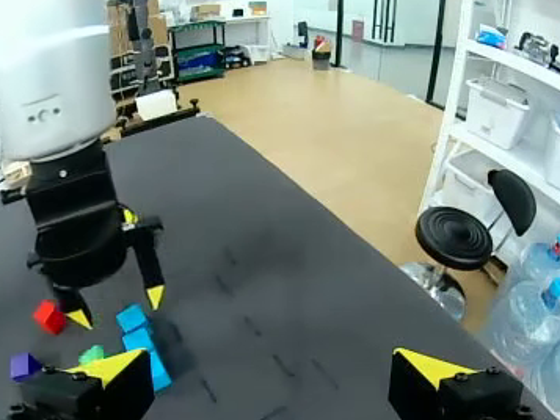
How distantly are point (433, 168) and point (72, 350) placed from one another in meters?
1.576

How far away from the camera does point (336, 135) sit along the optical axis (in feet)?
8.123

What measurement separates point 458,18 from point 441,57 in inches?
18.82

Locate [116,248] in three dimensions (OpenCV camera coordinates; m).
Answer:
(-0.115, 0.025, 0.213)

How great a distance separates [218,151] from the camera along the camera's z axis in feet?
2.343

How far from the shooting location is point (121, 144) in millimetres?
759

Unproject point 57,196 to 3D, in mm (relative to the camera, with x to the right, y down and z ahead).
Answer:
(-162, -13, 202)

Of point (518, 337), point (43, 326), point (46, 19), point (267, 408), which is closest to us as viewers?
point (46, 19)

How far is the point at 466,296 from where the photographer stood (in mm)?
1266

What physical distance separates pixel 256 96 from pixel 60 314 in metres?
3.060

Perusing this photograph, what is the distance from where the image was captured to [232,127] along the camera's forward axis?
8.460ft

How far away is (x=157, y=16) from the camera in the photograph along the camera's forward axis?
2.965 m

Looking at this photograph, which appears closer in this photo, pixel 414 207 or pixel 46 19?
pixel 46 19

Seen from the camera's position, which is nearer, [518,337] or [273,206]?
[273,206]

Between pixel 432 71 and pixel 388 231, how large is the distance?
2.246 metres

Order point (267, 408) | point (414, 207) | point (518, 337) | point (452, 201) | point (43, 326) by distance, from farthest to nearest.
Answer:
point (414, 207) → point (452, 201) → point (518, 337) → point (43, 326) → point (267, 408)

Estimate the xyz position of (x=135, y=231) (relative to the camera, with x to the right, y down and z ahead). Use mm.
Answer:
(-127, 17, 273)

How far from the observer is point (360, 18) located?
3.397 metres

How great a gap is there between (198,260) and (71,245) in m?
0.271

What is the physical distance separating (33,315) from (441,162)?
1.599 meters

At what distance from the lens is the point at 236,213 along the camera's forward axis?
542mm

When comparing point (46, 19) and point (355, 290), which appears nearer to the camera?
point (46, 19)

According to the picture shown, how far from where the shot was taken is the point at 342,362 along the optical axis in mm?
336
